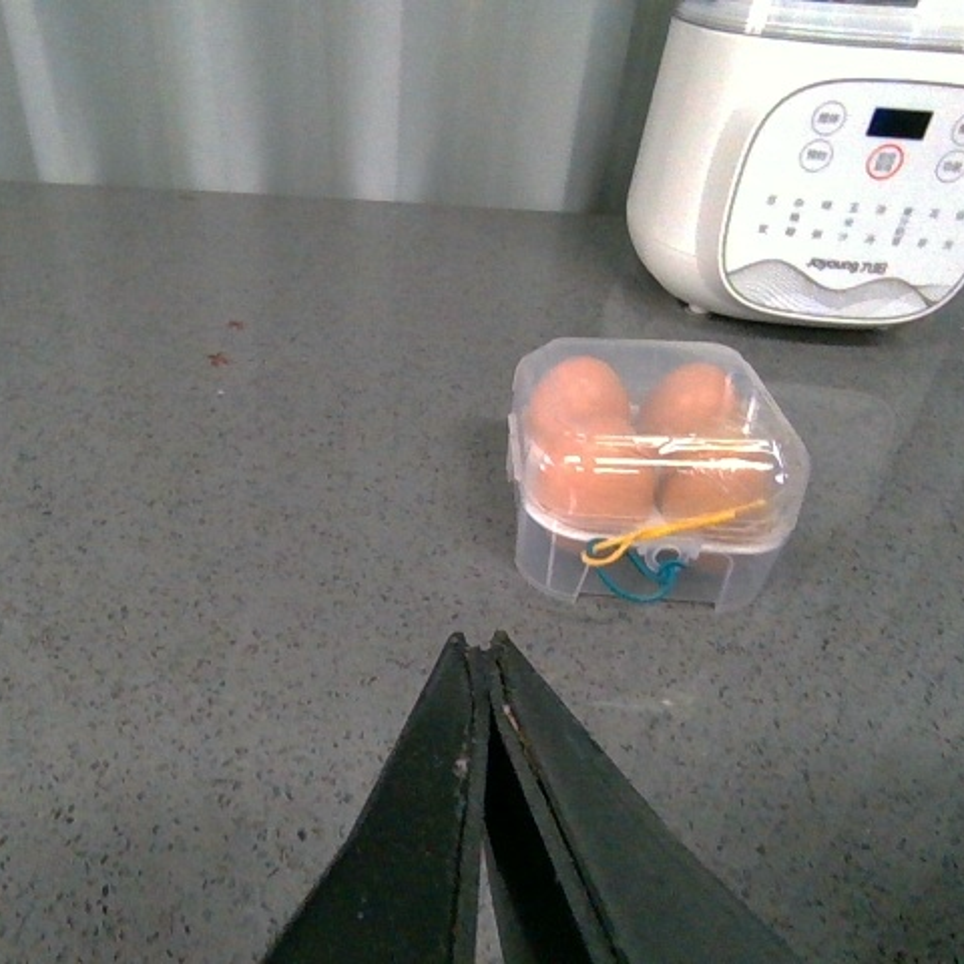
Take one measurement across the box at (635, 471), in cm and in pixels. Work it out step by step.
True size ~ 10.1 cm
Edges: (510, 463), (806, 482)
Size in pixels = sqrt((806 - 510)**2 + (482 - 463)**2) = 297 px
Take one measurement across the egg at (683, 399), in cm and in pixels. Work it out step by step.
True size ~ 3.4 cm
Edges: (646, 401), (738, 397)
Size in pixels = sqrt((738 - 646)**2 + (401 - 397)**2) = 92 px
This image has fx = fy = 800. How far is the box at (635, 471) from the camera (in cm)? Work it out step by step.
Depth = focal length * true size / size in pixels = 800 * 10.1 / 297 = 27.2 cm
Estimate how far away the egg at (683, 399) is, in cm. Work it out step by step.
Depth = focal length * true size / size in pixels = 800 * 3.4 / 92 = 29.6 cm
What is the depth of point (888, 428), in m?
0.42
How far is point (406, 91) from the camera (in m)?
0.68
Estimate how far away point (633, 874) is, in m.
0.06
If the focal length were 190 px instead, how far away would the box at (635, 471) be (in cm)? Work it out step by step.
Depth = focal length * true size / size in pixels = 190 * 10.1 / 297 = 6.5 cm
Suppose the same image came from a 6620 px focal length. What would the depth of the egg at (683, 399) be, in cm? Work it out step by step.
Depth = focal length * true size / size in pixels = 6620 * 3.4 / 92 = 244.7 cm
